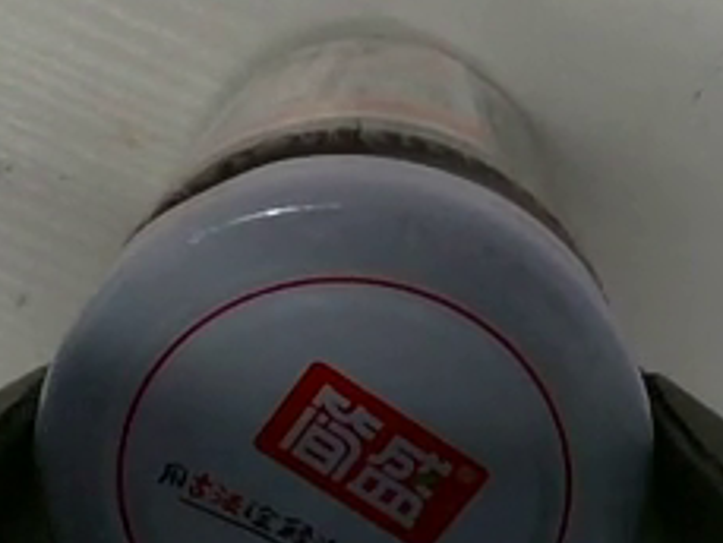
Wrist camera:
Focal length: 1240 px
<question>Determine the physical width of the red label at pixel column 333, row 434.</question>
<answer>0.011 m.</answer>
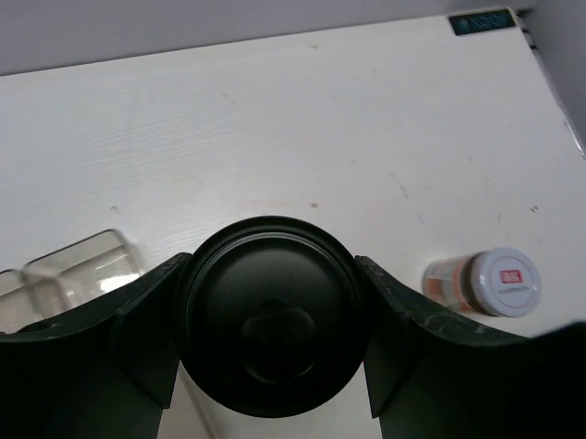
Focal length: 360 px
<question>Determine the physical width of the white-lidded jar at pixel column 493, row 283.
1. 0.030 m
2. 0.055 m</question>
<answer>2.</answer>
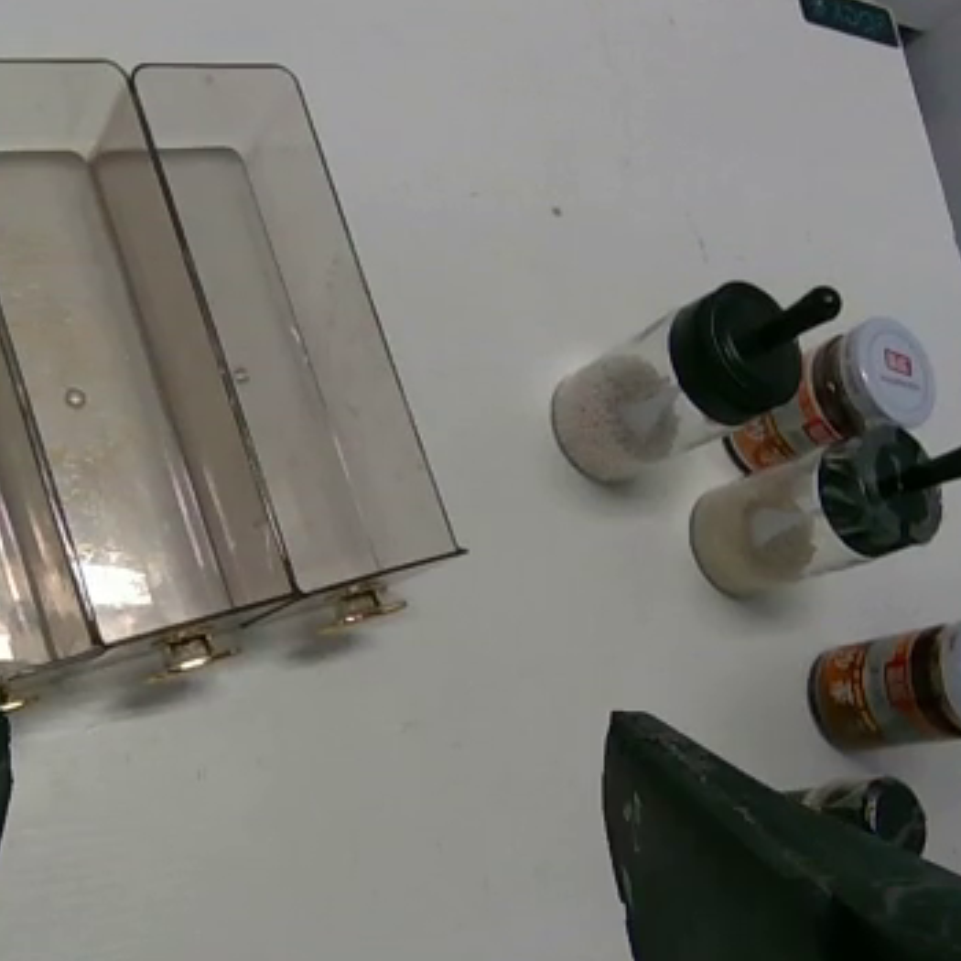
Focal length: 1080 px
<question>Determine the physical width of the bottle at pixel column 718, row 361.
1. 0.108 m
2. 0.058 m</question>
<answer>2.</answer>
